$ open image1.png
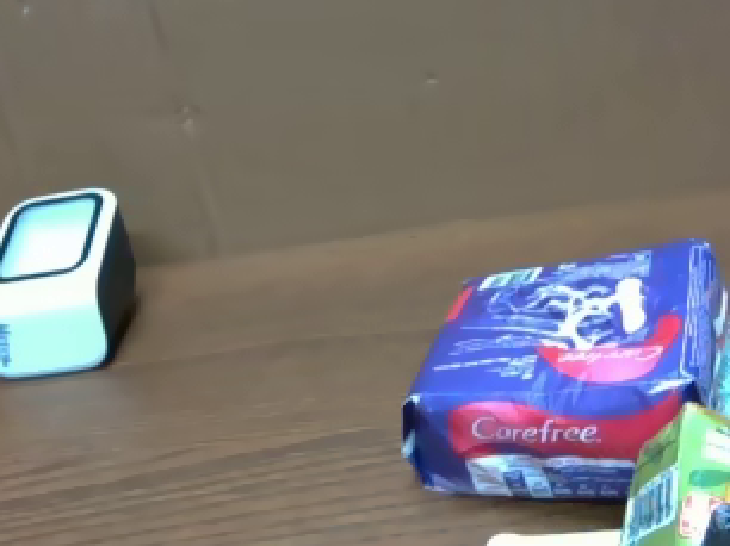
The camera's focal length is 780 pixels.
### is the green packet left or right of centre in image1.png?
Right

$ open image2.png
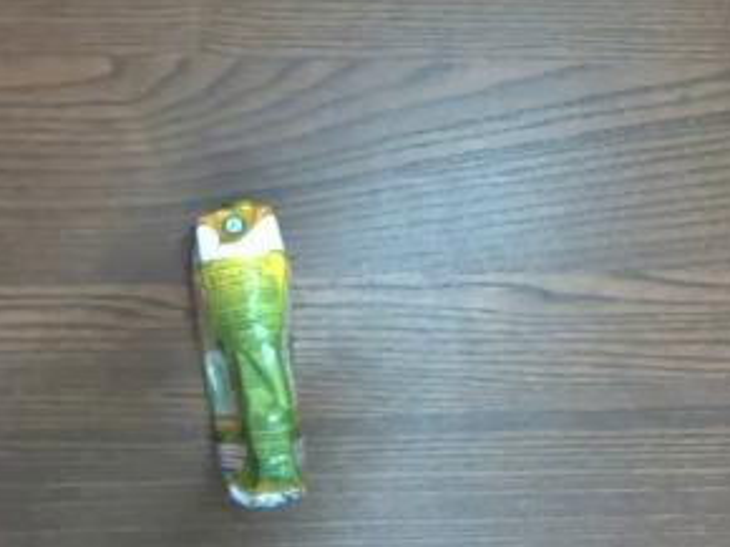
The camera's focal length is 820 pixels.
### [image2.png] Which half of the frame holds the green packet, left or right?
Left

